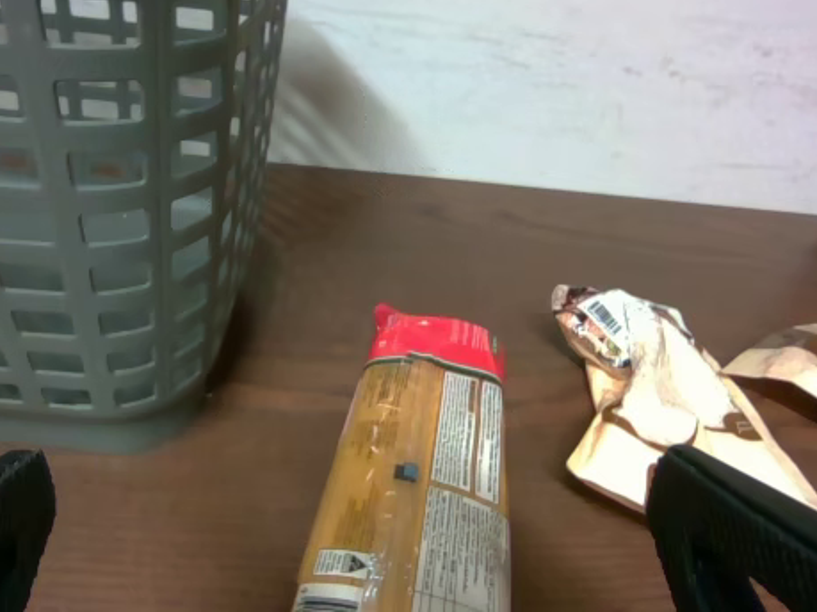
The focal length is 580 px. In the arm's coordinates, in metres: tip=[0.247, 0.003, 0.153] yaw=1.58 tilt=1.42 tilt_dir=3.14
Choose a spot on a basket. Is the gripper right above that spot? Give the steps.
Basket: pixel (27, 111)
Spot straight below the gripper: below the image
Error right in the image ≈ -0.097 m
Error up in the image ≈ 0.107 m
Image right, in the arm's axes = (cos(yaw), sin(yaw)) = (cos(1.58), sin(1.58)) = (-0.009, 1.000)
Image up, in the arm's axes = (-sin(yaw), cos(yaw)) = (-1.000, -0.009)
Move = error right × image right + error up × image up = -0.097 × (-0.009, 1.000) + 0.107 × (-1.000, -0.009) = (-0.106, -0.098) m
New position = tip + move = (0.247, 0.003) + (-0.106, -0.098) = (0.141, -0.095) m
Length of the move = √((-0.106)² + (-0.098)²) = 0.144 m
Lined up (within 0.02 m)? 0.144 ≥ 0.02, so no
